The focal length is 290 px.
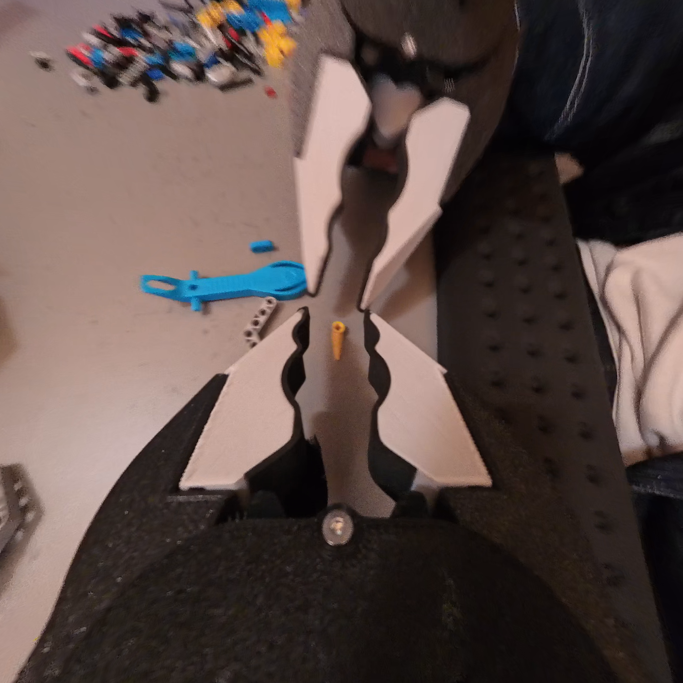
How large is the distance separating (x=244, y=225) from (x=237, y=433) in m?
0.17

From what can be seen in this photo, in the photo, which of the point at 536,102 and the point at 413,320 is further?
the point at 536,102

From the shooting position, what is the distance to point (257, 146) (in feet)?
0.76

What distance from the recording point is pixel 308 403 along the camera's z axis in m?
0.17

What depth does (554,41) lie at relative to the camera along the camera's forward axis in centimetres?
19.3

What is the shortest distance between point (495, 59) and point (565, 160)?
21.8 centimetres

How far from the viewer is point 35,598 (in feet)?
0.41

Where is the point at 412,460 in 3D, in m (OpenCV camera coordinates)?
(0.017, 0.028, 0.067)

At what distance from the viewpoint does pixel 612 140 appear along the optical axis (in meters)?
0.24

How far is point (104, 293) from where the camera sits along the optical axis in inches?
7.01

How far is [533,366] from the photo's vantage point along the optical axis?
6.54 inches

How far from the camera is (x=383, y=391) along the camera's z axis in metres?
0.10

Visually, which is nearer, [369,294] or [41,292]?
[369,294]

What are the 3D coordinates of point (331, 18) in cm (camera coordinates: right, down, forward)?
(-0.4, -13.5, 11.9)

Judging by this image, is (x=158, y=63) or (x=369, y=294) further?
(x=158, y=63)

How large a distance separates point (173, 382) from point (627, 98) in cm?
37.1

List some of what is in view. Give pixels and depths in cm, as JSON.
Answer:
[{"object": "yellow peg", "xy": [337, 339], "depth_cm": 17.5}]

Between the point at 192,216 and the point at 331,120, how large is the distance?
0.13 meters
